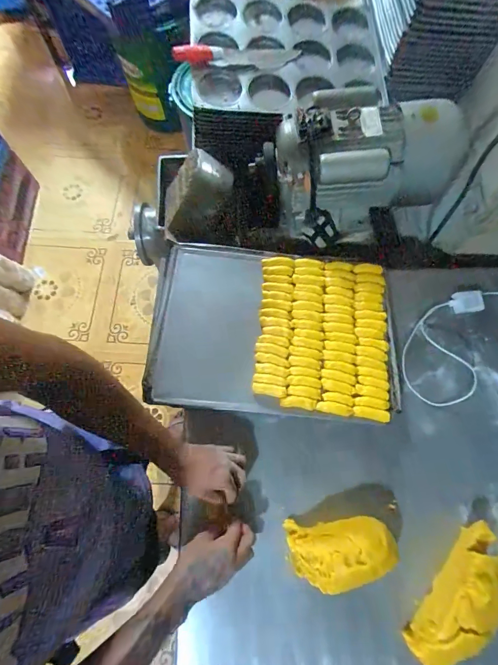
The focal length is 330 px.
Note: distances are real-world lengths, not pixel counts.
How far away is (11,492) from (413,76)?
3.903 feet

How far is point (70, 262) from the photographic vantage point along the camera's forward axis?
1.585 meters

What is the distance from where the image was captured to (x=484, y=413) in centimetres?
66.6

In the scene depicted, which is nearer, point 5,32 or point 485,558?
point 485,558

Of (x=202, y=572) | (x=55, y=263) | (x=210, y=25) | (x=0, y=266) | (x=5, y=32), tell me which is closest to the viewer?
(x=202, y=572)

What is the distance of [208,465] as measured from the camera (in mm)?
553

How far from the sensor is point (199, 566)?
1.591ft

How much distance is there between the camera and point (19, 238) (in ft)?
4.901

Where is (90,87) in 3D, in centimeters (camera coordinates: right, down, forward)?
(-89.1, -137.5, 183.7)

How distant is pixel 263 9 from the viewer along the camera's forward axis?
766 millimetres

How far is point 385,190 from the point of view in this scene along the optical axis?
0.715 meters

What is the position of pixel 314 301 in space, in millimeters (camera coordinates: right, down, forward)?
(136, -63, 678)

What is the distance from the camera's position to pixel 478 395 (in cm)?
67.6

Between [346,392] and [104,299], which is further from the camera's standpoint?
[104,299]

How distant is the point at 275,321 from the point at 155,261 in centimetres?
48.2

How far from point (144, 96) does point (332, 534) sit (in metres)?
2.011

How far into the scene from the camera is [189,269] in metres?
0.687

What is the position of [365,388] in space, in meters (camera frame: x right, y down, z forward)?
(0.221, 0.106, 0.621)

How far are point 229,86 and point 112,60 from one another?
1222 millimetres

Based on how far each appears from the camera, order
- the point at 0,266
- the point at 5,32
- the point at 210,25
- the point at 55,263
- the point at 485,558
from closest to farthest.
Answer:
the point at 485,558 < the point at 210,25 < the point at 0,266 < the point at 55,263 < the point at 5,32

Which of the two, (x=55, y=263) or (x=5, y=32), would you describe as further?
(x=5, y=32)

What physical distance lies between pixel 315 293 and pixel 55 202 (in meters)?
1.608

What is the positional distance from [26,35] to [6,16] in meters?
0.150
